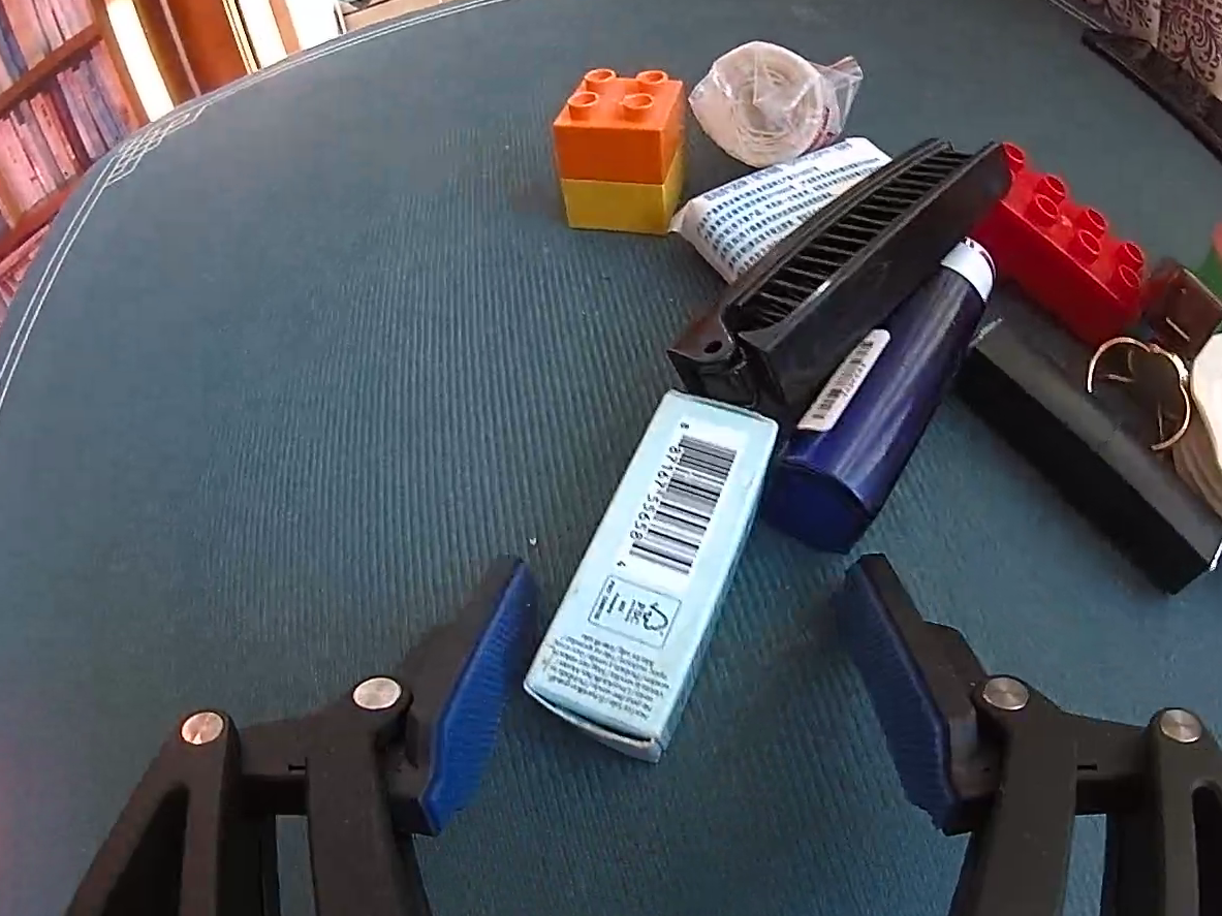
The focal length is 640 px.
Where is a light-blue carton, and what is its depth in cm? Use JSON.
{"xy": [655, 574], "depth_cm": 10.4}
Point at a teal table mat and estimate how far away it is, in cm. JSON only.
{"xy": [283, 357], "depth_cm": 16.7}
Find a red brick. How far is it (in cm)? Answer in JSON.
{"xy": [1068, 244], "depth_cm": 15.2}
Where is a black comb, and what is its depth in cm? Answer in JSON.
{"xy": [841, 275], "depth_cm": 12.2}
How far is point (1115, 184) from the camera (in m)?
0.21
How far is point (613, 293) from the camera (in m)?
0.18
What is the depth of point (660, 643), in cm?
9.7
